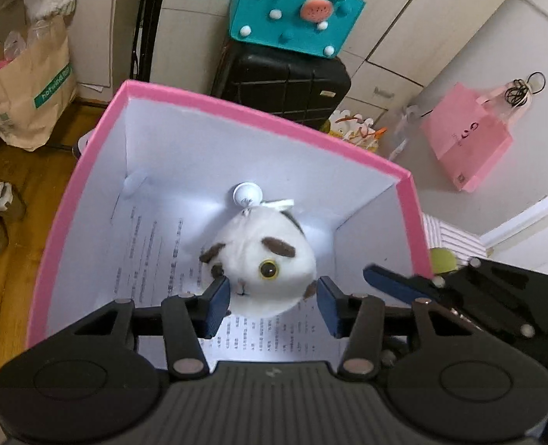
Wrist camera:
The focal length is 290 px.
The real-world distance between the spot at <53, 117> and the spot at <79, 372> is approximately 94.0 cm.
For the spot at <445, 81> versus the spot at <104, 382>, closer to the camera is the spot at <104, 382>.
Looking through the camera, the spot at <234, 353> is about 19.8 cm away.
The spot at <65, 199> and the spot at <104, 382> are 8.6 cm apart.
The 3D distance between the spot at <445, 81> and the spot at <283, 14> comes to 76.4 cm.
